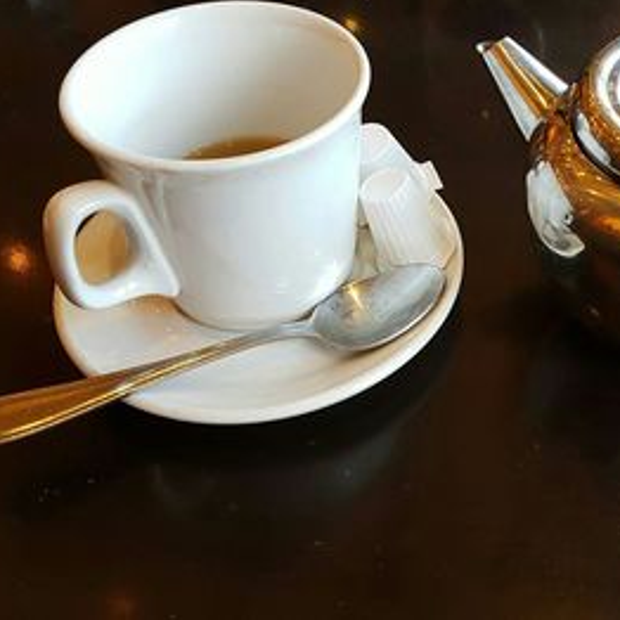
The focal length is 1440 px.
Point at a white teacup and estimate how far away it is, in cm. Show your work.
Position in the image: (230, 199)
Endpoints: (171, 296), (273, 3)
Size in the image = √((273 − 171)² + (296 − 3)²) = 310 px
True size ≈ 9.8 cm
Depth = focal length × true size ÷ size in the image = 1440 × 9.8 ÷ 310 = 45.5 cm
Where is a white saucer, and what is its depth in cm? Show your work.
Position in the image: (235, 375)
Endpoints: (60, 337), (415, 351)
Size in the image = √((415 − 60)² + (351 − 337)²) = 355 px
True size ≈ 11.1 cm
Depth = focal length × true size ÷ size in the image = 1440 × 11.1 ÷ 355 = 45.0 cm
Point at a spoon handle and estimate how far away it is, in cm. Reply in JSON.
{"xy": [95, 391], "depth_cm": 42.8}
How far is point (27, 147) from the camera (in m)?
0.559
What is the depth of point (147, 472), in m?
0.441
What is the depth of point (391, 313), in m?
0.458
